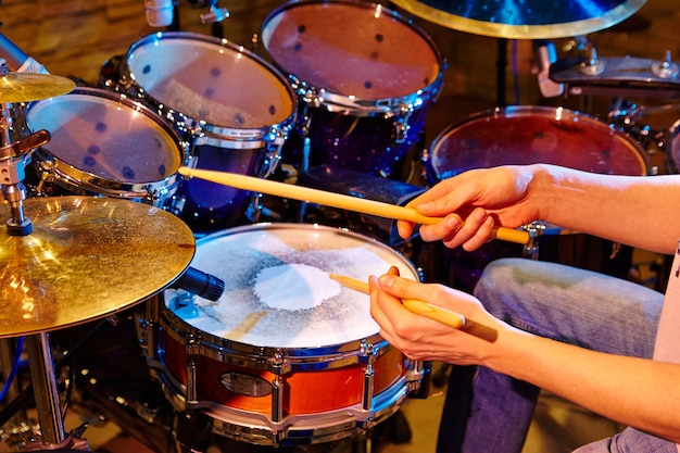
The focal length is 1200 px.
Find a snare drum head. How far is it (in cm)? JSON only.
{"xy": [288, 285], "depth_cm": 168.6}
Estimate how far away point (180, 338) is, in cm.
157.1
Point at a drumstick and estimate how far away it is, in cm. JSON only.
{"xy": [335, 199], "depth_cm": 138.8}
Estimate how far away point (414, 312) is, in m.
1.306
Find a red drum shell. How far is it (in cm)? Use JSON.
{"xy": [536, 143], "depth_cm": 212.0}
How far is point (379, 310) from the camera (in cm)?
134.1
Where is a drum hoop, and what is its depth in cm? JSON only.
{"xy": [287, 351], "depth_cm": 152.9}
